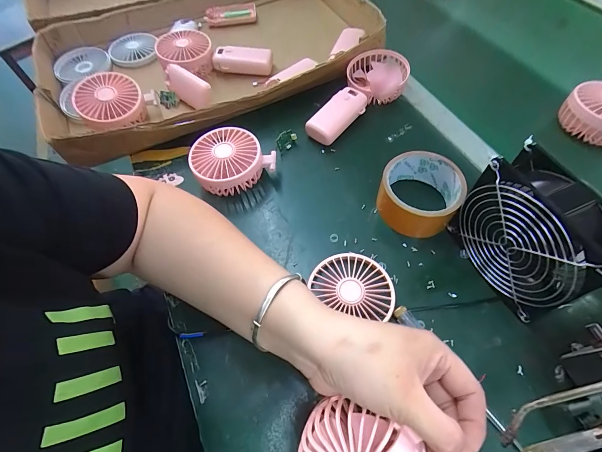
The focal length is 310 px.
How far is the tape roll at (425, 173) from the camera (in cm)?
35.7
